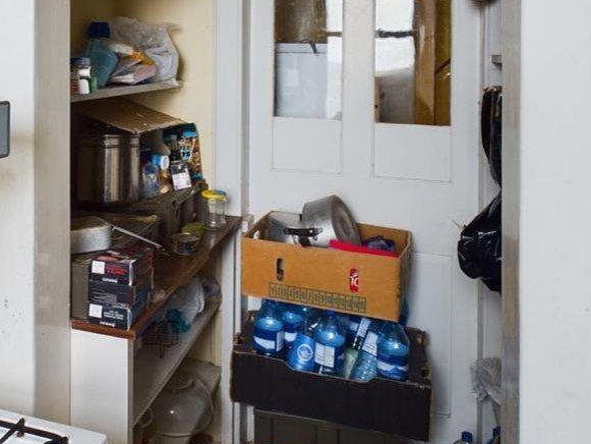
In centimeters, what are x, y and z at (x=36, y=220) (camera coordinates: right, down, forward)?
(-50, 0, 125)

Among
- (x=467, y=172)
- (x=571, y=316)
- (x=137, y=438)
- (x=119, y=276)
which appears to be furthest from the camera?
(x=467, y=172)

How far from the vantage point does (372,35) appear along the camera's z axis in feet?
7.87

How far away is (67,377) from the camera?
1.45 meters

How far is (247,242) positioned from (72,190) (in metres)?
0.55

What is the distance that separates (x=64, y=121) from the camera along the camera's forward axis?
134cm

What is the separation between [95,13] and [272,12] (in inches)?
25.0

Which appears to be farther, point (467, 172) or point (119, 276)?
point (467, 172)

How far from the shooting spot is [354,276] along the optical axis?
2.05 meters

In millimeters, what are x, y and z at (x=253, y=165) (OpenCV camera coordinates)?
(-168, -210, 2513)

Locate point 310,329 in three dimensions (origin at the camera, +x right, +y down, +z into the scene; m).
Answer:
(0.03, 0.32, 2.15)

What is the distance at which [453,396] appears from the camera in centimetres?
255

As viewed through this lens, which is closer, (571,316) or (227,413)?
(571,316)

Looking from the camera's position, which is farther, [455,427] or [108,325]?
[455,427]

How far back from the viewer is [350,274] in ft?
6.71

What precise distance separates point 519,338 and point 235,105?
1.49 meters

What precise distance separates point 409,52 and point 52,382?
1620 mm

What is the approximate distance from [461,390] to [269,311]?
0.78 meters

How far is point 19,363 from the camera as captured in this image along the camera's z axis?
1.29 metres

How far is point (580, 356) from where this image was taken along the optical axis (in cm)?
114

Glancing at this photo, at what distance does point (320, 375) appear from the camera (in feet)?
6.83

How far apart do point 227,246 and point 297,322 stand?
45 cm

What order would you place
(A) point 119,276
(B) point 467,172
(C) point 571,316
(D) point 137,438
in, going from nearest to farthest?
(C) point 571,316 → (A) point 119,276 → (D) point 137,438 → (B) point 467,172
